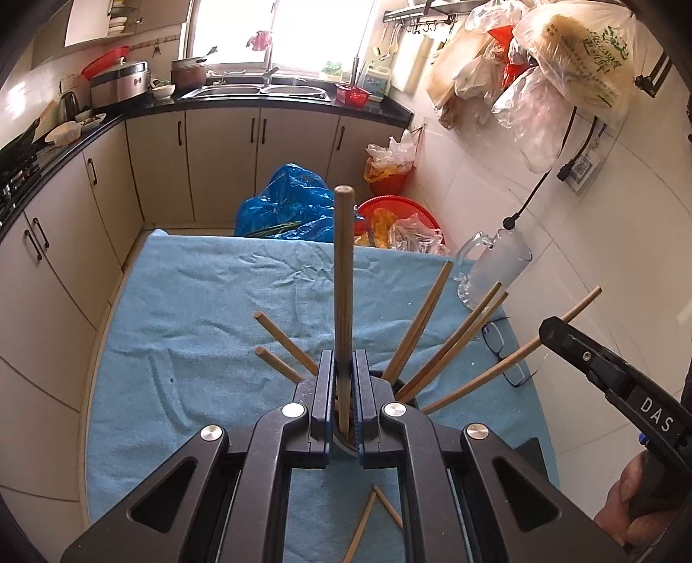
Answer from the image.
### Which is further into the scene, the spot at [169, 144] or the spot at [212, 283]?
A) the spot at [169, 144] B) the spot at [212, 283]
A

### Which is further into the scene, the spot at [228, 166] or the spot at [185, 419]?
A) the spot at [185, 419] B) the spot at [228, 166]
B

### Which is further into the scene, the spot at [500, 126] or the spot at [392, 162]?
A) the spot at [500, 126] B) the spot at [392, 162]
B

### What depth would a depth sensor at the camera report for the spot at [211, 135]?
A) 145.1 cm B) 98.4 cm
B

